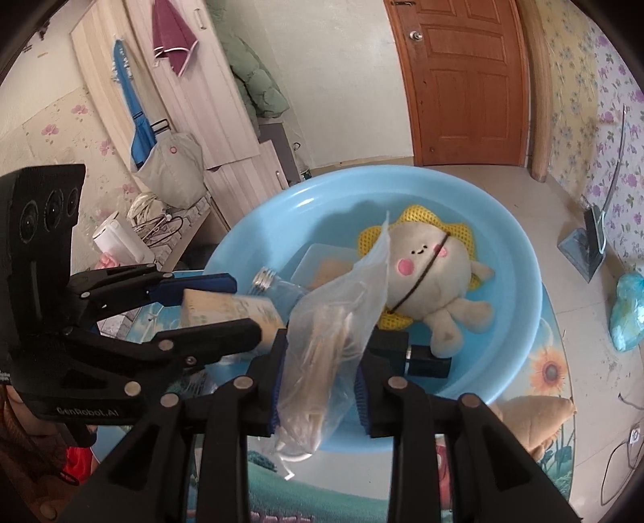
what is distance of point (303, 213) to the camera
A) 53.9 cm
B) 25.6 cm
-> B) 25.6 cm
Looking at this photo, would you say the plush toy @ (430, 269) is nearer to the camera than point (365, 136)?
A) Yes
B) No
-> A) Yes
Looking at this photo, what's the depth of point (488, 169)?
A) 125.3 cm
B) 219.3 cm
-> A) 125.3 cm
